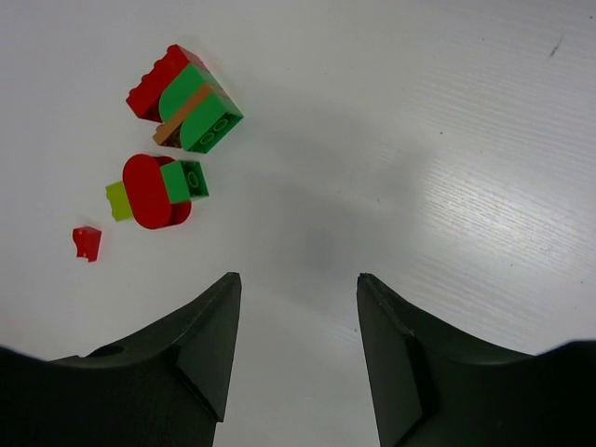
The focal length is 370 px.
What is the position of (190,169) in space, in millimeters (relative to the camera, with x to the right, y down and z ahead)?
(-94, -49, 301)

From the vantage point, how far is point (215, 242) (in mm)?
323

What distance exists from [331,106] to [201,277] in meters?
0.18

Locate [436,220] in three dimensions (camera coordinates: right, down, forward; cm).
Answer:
(9.8, -0.6, 27.3)

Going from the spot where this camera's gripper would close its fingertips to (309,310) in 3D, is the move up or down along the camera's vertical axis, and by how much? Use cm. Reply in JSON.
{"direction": "down", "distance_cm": 4.8}

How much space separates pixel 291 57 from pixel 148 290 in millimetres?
245

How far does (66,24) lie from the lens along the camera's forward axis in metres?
0.33

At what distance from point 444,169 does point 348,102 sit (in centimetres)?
8.8

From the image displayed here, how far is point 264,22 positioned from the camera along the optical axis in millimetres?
287

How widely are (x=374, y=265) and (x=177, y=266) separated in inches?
7.02

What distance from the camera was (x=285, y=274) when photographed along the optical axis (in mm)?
309

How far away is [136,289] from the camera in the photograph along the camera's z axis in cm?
35.1

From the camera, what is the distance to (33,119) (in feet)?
1.17

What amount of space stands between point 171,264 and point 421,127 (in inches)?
9.60

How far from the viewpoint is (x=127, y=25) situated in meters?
0.32

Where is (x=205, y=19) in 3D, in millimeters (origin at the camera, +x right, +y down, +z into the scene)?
(-82, -172, 299)

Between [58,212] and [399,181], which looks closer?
[399,181]

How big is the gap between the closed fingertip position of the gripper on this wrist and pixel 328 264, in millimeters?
152

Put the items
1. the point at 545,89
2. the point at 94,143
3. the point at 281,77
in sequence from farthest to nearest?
the point at 94,143, the point at 281,77, the point at 545,89

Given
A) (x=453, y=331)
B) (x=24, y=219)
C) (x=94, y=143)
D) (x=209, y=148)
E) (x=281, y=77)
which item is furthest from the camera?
(x=24, y=219)

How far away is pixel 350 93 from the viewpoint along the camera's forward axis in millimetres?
278

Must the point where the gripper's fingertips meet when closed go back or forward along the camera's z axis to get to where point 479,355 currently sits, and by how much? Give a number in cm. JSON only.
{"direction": "back", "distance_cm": 8.2}

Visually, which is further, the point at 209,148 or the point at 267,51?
the point at 209,148

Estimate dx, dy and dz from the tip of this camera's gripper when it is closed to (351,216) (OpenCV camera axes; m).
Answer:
(0.039, -0.031, 0.140)

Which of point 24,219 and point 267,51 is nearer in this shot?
point 267,51

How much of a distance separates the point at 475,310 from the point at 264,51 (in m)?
0.26

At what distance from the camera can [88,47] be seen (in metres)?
0.33
